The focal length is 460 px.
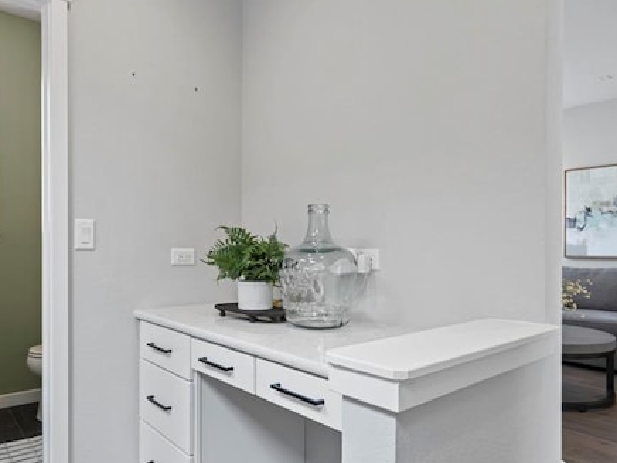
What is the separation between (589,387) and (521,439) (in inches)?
128

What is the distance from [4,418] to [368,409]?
294 centimetres

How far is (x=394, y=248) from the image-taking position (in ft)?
5.72

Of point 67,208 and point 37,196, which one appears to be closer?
point 67,208

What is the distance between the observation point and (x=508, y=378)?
1.16m

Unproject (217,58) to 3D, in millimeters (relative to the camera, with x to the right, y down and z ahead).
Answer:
(-475, -886, 2366)

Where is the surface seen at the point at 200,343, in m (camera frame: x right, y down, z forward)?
(-0.39, 0.40, 1.59)

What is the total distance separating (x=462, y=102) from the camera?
157 centimetres

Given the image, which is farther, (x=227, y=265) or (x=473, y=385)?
(x=227, y=265)

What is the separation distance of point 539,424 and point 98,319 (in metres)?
1.63

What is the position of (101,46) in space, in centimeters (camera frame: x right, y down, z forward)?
(-89, -80, 193)

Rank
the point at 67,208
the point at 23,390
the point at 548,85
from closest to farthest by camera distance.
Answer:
1. the point at 548,85
2. the point at 67,208
3. the point at 23,390

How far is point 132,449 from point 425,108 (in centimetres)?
185

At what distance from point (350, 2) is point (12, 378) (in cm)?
315

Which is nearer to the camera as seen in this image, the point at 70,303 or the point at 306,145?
the point at 70,303

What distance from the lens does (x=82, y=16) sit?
1.87m

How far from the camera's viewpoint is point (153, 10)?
83.2 inches

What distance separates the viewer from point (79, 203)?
183 centimetres

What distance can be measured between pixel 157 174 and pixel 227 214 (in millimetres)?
436

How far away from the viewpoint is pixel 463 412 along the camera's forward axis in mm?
1017

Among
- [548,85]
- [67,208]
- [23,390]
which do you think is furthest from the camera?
[23,390]

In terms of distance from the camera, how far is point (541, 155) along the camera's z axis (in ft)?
4.52

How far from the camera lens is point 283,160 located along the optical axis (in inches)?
87.6
